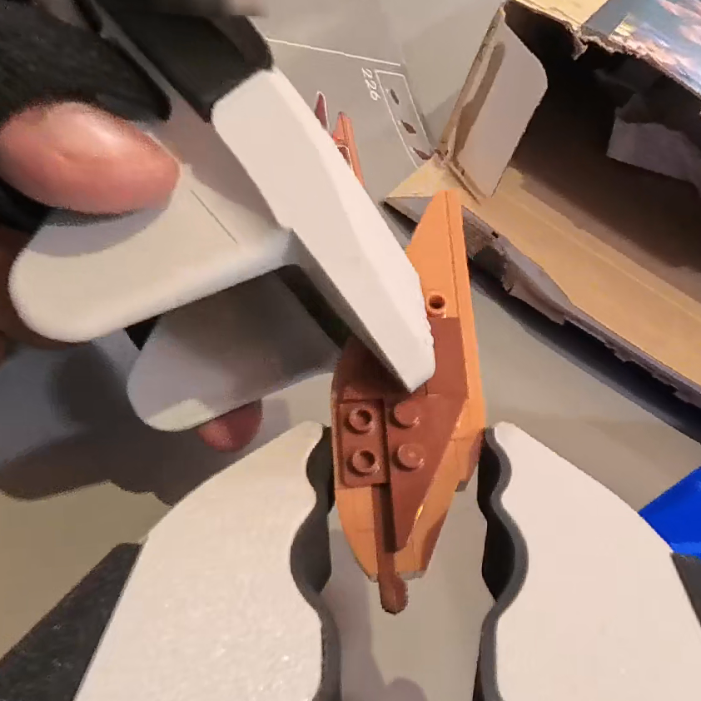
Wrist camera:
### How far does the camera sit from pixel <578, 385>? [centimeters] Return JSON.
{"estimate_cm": 28.3}

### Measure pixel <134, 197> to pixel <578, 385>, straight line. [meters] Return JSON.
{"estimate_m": 0.214}

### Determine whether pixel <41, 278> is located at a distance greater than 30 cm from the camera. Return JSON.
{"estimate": false}

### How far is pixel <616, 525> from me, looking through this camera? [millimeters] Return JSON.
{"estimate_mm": 93}

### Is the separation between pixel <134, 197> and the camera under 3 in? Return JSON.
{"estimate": false}

